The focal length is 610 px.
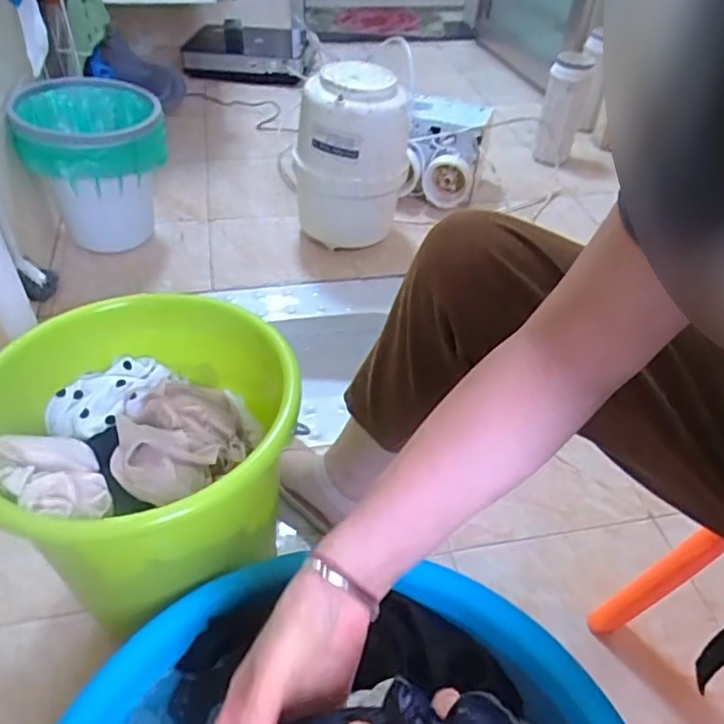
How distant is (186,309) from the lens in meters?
0.71

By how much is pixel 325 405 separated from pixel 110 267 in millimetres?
575

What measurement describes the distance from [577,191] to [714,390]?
1211 millimetres

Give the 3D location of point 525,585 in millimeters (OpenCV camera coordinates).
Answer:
(210, 287, 780)

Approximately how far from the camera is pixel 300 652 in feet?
1.16

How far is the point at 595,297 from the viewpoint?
37.1 centimetres

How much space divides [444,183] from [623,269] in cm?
116.6

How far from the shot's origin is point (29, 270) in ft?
3.30

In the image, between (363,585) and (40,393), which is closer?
(363,585)

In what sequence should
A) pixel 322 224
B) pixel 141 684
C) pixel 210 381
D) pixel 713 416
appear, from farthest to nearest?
pixel 322 224 → pixel 210 381 → pixel 141 684 → pixel 713 416

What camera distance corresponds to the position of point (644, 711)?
0.68 m

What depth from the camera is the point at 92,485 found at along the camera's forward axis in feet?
1.88

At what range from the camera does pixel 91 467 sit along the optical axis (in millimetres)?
596

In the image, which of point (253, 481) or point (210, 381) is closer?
point (253, 481)

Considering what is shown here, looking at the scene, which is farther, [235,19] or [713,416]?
[235,19]

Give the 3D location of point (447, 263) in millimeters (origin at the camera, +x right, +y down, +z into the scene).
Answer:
(73, -85, 523)

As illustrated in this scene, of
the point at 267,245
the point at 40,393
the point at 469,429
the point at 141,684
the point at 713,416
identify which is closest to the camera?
the point at 469,429

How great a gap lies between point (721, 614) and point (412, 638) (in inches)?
17.89

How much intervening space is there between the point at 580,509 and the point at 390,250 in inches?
27.47

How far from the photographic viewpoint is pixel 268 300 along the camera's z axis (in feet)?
4.00

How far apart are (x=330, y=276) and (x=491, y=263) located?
0.80m

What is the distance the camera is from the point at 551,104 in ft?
5.10

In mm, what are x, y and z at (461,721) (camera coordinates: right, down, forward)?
(54, 194, 328)
